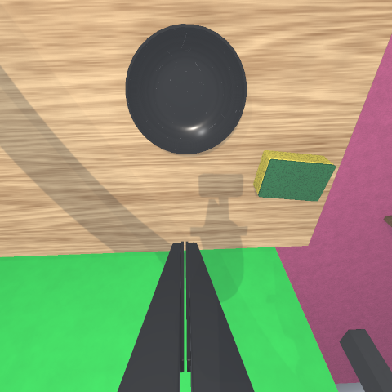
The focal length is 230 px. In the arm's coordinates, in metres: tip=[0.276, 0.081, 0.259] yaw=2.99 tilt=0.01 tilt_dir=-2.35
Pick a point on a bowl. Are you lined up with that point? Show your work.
Bowl: pixel (186, 89)
Spot straight below the gripper: (182, 90)
Gap right in the image ≈ 0.005 m
Gap up in the image ≈ 0.001 m
Image right, in the arm's axes = (cos(yaw), sin(yaw)) = (cos(2.99), sin(2.99)) = (-0.989, 0.151)
Image up, in the arm's axes = (-sin(yaw), cos(yaw)) = (-0.151, -0.989)
Move = gap right * image right + gap up * image up = 0.005 * (-0.989, 0.151) + 0.001 * (-0.151, -0.989) = (-0.005, 0.000) m
New position = tip + move = (0.276, 0.081) + (-0.005, 0.000) = (0.271, 0.081) m
Distance to move = sqrt((-0.005)^2 + 0.000^2) = 0.005 m
Lined up (within 0.02 m)? 0.005 < 0.02, so yes
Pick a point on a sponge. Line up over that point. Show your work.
Sponge: pixel (292, 176)
Spot straight below the gripper: (182, 90)
Gap right in the image ≈ 0.176 m
Gap up in the image ≈ -0.120 m
Image right, in the arm's axes = (cos(yaw), sin(yaw)) = (cos(2.99), sin(2.99)) = (-0.989, 0.151)
Image up, in the arm's axes = (-sin(yaw), cos(yaw)) = (-0.151, -0.989)
Move = gap right * image right + gap up * image up = 0.176 * (-0.989, 0.151) + (-0.120) * (-0.151, -0.989) = (-0.156, 0.145) m
New position = tip + move = (0.276, 0.081) + (-0.156, 0.145) = (0.120, 0.226) m
Distance to move = sqrt((-0.156)^2 + 0.145^2) = 0.213 m
Lined up already (within 0.02 m)? 0.213 >= 0.02, so no
